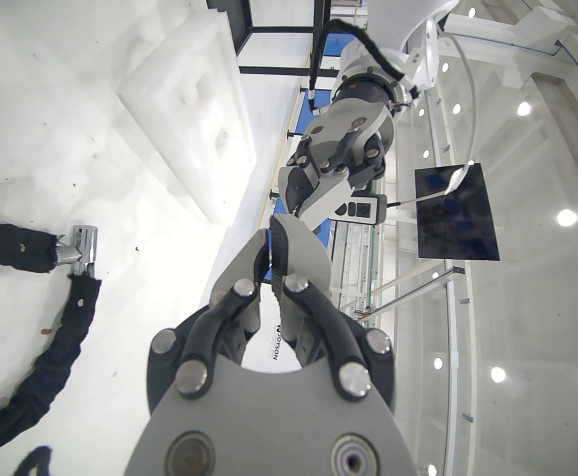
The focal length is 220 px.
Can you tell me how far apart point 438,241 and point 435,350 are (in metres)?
2.393

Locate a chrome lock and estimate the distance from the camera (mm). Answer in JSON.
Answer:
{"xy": [83, 246], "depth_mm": 202}

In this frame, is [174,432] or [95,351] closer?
[174,432]

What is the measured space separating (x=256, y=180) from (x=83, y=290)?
2741mm

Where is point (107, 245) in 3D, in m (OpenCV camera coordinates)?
(-0.190, 0.014, 0.242)

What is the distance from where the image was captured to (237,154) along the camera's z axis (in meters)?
0.451

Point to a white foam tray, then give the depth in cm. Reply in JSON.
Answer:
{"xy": [190, 112], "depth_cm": 28.6}

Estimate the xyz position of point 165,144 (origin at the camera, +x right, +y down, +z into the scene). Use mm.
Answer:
(-142, -112, 275)

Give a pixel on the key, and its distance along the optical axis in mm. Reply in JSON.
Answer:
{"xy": [271, 249], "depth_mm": 114}

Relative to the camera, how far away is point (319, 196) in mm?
159

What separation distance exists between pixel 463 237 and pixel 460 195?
0.635m

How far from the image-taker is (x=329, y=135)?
0.607 feet

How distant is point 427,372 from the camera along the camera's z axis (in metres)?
3.753

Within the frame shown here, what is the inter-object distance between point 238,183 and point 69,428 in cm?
44.8

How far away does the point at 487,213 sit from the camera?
262.4 centimetres

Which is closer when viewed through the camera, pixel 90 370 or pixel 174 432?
pixel 174 432

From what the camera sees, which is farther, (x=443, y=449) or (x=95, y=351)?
(x=443, y=449)

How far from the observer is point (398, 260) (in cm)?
464.2

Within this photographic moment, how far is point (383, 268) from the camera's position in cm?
474.2

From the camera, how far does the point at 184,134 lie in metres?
0.271

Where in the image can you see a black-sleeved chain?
(68, 324)
